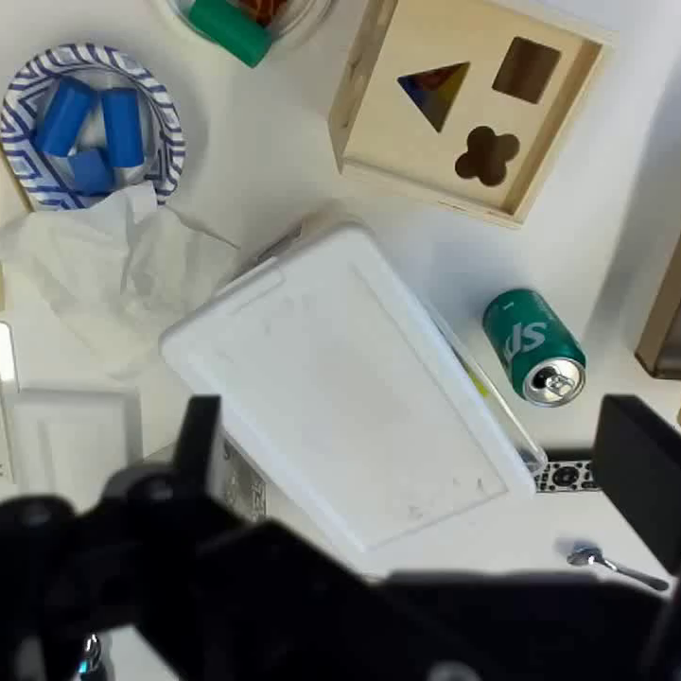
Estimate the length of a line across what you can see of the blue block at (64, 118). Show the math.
Real span ≈ 6.7 cm
Edges: (46, 155), (82, 83)
Span in the image = sqrt((82 - 46)^2 + (155 - 83)^2) = 80 px
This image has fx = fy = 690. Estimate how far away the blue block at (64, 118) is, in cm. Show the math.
Distance = focal length * real span / span in the image = 690 * 6.7 / 80 = 57.8 cm
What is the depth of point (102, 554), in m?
0.11
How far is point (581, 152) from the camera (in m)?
0.61
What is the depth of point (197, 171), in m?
0.62
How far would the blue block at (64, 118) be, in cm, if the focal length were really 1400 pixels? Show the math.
Distance = focal length * real span / span in the image = 1400 * 6.7 / 80 = 117.2 cm
